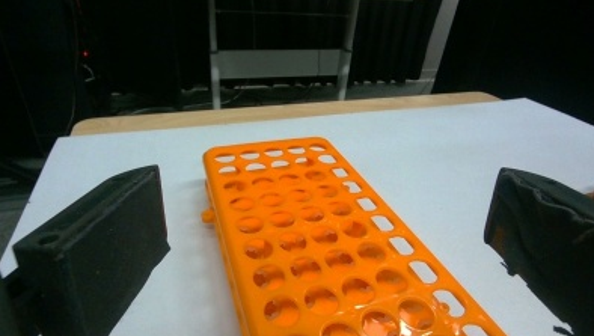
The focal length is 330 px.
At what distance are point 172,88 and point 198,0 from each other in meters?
0.64

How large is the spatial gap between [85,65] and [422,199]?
1.87 metres

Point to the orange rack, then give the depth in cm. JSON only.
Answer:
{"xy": [329, 249], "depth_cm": 20.8}

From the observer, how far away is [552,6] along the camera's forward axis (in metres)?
1.05

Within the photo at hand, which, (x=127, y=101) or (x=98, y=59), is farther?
(x=127, y=101)

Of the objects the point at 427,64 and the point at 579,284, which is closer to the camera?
the point at 579,284

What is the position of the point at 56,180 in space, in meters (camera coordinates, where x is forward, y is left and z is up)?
(0.320, 0.239, -0.012)

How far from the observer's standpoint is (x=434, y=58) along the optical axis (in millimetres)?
2699

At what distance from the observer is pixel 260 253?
0.689 feet

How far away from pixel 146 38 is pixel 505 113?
1570 mm

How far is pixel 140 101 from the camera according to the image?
184.3cm

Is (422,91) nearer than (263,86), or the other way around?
(263,86)

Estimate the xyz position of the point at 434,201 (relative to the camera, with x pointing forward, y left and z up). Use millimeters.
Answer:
(343, -144, -35)

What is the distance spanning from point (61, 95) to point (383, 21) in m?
2.03

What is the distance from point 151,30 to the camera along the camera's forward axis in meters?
1.53

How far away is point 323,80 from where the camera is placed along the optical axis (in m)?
2.45

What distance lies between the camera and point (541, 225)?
0.07m

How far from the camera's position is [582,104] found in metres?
0.99
